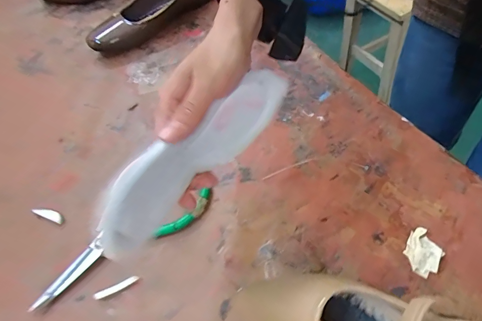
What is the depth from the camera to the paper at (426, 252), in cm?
33.8
